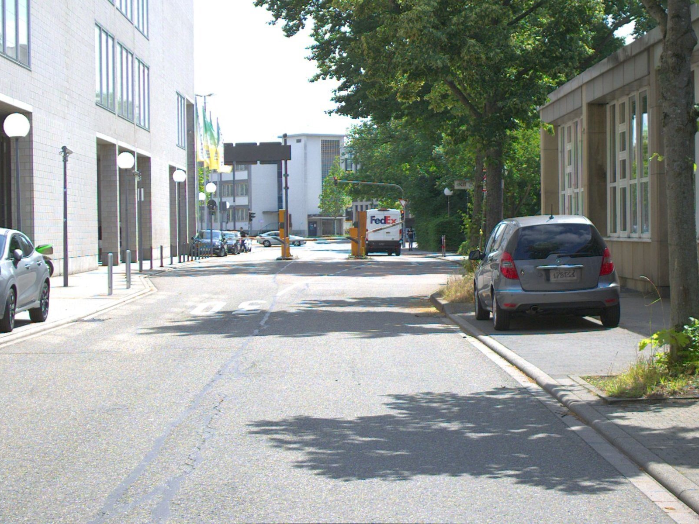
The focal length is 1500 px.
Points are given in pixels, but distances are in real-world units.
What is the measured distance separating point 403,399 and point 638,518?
5.24 metres

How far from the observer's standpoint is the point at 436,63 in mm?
24592

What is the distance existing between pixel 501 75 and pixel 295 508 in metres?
18.7

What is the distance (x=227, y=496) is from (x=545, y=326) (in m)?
13.7

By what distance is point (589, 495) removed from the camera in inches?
336

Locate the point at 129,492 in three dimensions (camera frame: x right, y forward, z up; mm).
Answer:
(-1265, 8605, -1316)

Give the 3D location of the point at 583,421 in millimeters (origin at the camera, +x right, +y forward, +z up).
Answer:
(1817, 11657, -1234)

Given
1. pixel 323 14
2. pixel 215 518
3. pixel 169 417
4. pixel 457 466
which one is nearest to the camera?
pixel 215 518

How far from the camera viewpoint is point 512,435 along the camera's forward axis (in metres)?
10.9

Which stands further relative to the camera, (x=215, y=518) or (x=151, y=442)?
(x=151, y=442)

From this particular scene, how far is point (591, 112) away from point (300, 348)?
2133cm

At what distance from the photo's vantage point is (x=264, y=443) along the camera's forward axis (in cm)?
1046

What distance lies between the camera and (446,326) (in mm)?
22787

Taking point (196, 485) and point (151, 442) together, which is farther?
point (151, 442)

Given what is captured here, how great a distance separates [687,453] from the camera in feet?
32.3

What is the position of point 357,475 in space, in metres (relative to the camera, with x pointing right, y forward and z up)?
(0.05, 9.11, -1.29)

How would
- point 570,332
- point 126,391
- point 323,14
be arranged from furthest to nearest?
1. point 323,14
2. point 570,332
3. point 126,391

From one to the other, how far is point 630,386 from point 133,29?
162 feet

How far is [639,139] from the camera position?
108 ft

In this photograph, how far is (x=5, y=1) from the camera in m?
37.5

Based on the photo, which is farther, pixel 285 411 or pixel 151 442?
pixel 285 411

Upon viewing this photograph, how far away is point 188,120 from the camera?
79.5 metres

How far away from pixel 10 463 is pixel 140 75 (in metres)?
53.7
